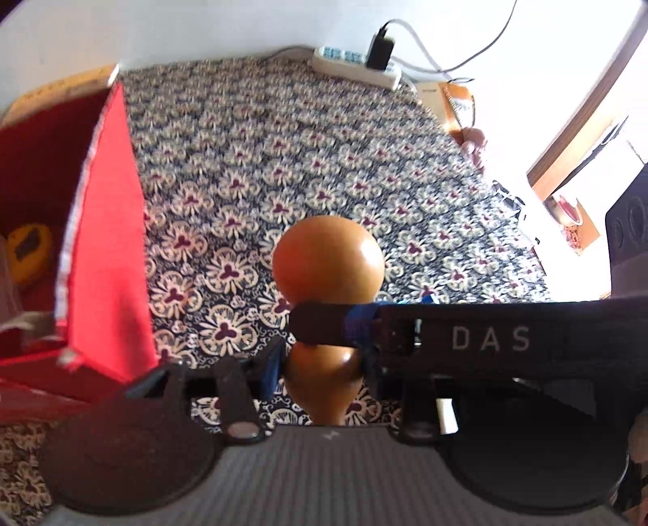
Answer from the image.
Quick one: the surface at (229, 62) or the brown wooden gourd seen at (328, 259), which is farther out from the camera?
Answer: surface at (229, 62)
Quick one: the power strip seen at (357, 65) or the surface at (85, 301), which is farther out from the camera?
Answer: power strip seen at (357, 65)
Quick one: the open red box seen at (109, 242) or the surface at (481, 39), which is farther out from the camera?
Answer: surface at (481, 39)
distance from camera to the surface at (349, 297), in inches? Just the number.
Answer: 5.2
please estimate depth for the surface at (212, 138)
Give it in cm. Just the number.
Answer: 30.9
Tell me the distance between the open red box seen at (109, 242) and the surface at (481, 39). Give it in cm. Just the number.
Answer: 84.9
